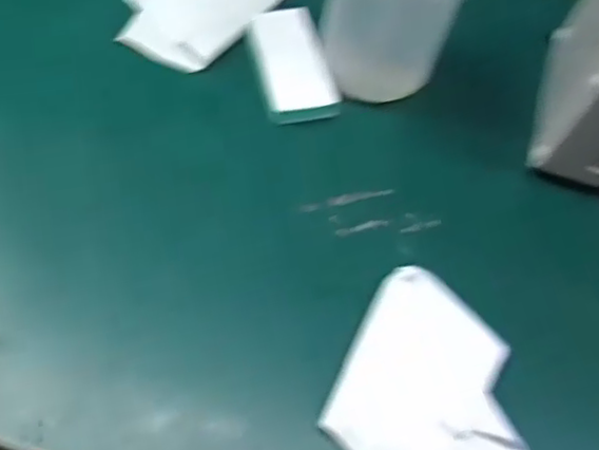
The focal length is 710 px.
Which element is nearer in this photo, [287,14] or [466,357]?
[466,357]

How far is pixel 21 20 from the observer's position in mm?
689

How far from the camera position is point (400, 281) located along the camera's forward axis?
16.43 inches

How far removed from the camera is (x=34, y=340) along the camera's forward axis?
0.706 meters

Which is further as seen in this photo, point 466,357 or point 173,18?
point 173,18

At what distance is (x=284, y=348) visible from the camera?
660 millimetres

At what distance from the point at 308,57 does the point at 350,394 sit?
229 millimetres

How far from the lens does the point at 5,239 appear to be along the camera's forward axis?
70.8cm

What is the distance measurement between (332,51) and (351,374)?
21.9cm

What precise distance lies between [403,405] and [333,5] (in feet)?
0.813

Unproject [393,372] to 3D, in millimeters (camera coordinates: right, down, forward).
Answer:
(48, 79, 395)

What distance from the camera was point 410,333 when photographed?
0.404 meters

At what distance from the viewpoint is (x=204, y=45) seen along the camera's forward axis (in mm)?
492

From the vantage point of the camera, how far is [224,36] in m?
0.498

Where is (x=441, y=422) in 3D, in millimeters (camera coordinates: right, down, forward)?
(72, 103, 390)

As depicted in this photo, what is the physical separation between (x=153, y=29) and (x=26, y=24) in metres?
0.270

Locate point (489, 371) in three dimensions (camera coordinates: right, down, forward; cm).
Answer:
(9.8, 7.7, 40.0)

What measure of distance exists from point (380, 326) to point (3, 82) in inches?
19.50

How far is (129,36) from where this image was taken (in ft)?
1.614

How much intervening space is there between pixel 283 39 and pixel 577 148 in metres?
0.198
